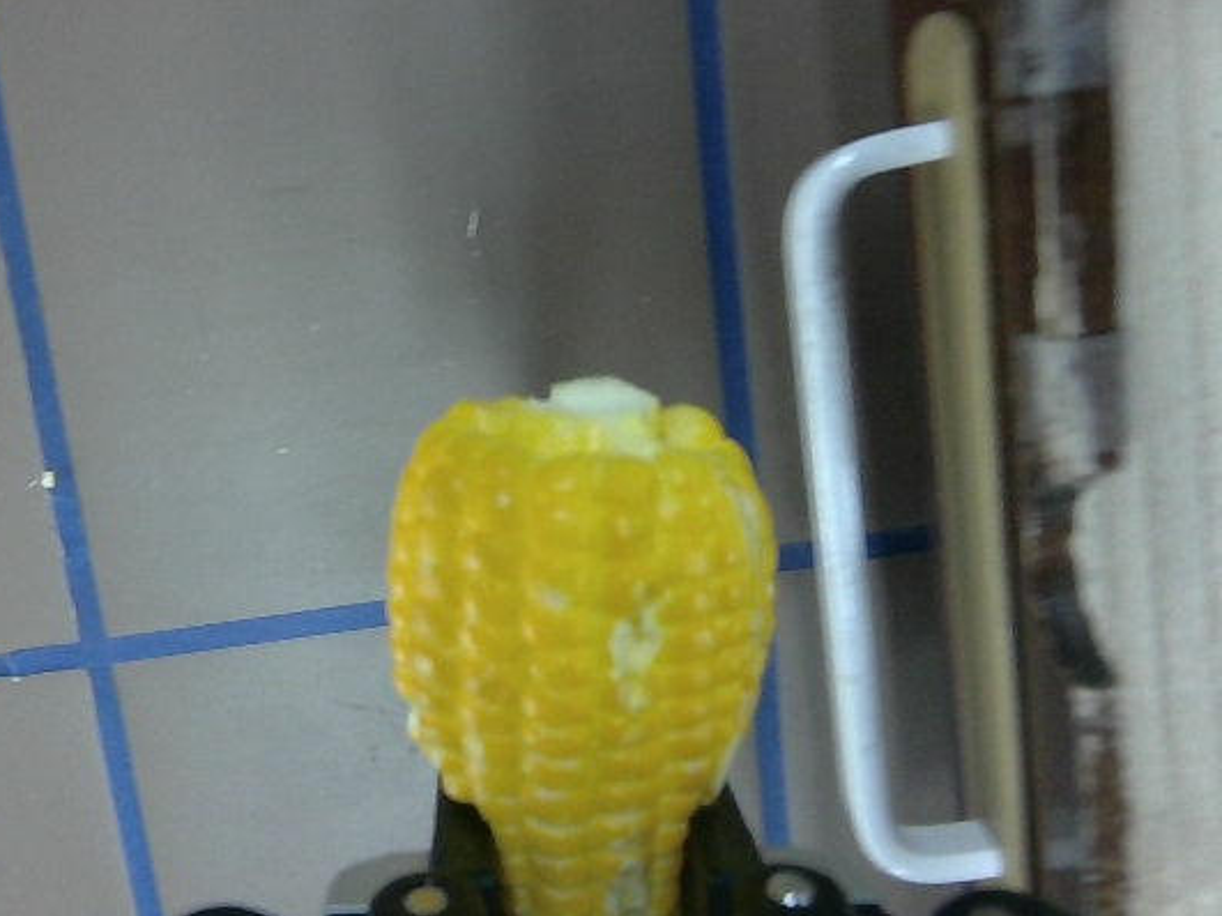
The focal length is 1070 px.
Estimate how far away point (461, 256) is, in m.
0.377
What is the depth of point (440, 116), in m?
0.369
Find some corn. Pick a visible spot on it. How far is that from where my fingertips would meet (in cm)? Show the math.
Where the fingertips would meet: pixel (574, 806), depth ≈ 16.0 cm
Corn: pixel (585, 551), depth ≈ 11.6 cm
Forward = object depth − fingertip depth = 11.6 − 16.0 = -4.4 cm
Right of the fingertips ≈ -0.2 cm
Down from the fingertips ≈ -4.4 cm
Straight-line distance = √(forward² + right² + down²) = √((-4.4)² + (-0.2)² + (-4.4)²) = 6.2 cm
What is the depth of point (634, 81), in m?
0.366
